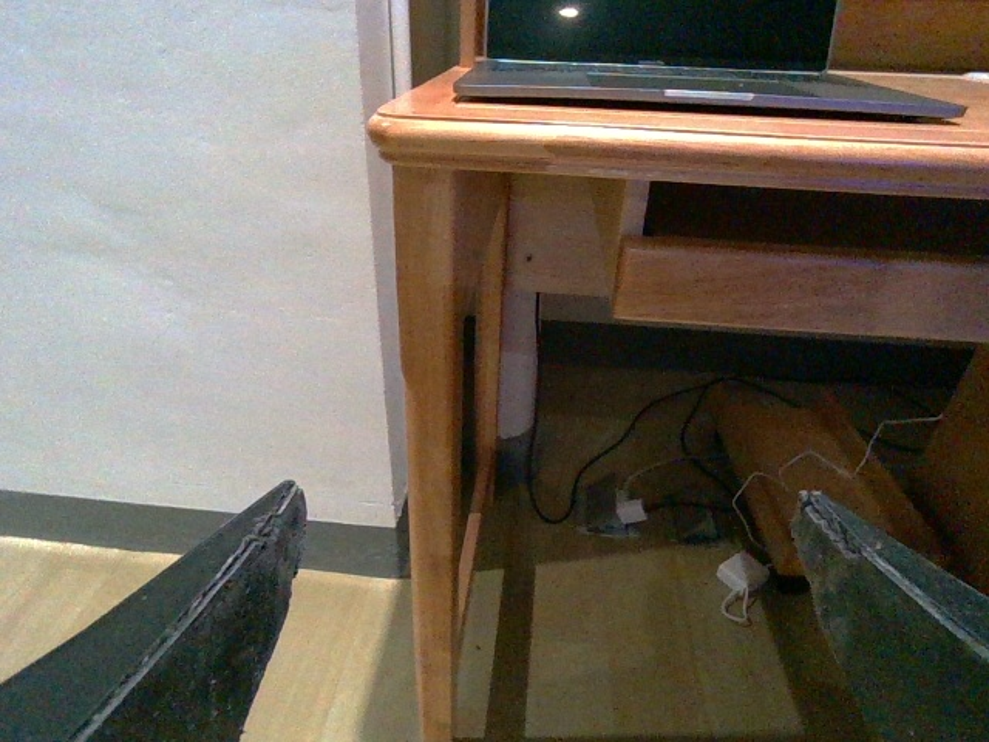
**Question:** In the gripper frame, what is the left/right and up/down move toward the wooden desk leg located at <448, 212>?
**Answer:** Left: 3.4 cm, down: 2.5 cm.

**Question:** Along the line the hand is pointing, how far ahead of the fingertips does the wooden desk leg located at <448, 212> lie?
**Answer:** 28.0 cm.

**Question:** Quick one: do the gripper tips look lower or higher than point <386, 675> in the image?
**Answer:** Higher.

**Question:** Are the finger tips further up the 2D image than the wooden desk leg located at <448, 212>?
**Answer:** No.

